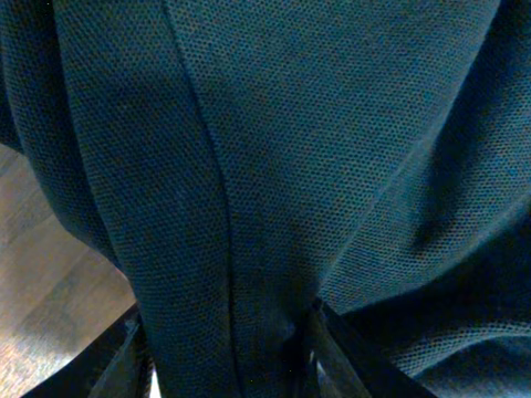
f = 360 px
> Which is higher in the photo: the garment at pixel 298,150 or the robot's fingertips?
the garment at pixel 298,150
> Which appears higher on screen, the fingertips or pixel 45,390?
the fingertips
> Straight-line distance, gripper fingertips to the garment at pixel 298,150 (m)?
0.051 metres
